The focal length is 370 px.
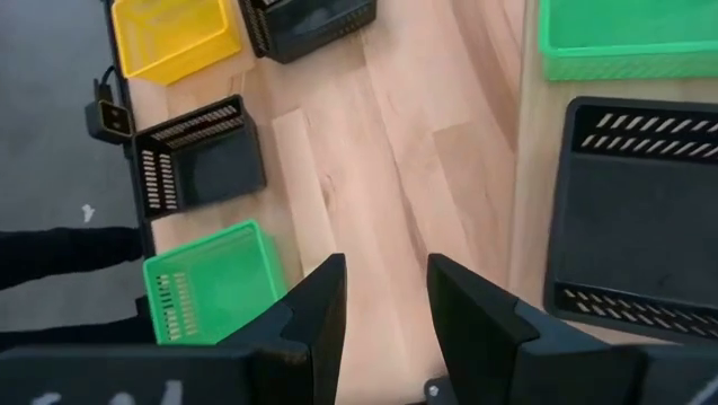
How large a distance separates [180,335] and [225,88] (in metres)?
0.312

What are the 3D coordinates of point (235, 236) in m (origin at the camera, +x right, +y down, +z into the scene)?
(-0.138, 0.038, 0.405)

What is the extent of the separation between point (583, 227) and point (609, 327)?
0.244 feet

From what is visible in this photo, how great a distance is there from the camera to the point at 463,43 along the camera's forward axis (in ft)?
1.339

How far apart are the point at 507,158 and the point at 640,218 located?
172mm

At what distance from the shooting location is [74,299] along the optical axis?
1.524 meters

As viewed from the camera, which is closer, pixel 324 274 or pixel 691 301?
pixel 324 274

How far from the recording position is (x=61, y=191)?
1644mm

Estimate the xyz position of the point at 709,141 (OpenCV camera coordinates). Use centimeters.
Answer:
(18.6, -3.2, 19.3)

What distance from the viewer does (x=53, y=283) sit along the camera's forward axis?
5.130 feet

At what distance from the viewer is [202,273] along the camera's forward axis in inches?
17.79

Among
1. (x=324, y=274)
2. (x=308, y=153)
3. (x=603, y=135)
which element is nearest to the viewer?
(x=324, y=274)

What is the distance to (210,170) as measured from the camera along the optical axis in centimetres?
46.8

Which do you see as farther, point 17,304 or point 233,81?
point 17,304

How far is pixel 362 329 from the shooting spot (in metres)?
0.396

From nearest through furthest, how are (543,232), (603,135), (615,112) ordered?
(615,112) < (603,135) < (543,232)

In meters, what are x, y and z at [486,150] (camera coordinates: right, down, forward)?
(0.136, -0.055, 0.388)

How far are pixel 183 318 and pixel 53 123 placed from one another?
1.859 metres

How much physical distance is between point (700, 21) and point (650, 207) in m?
0.140

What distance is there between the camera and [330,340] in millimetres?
74

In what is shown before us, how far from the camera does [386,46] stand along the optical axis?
1.410 feet

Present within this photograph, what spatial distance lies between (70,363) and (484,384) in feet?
0.221

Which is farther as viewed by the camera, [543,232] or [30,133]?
[30,133]
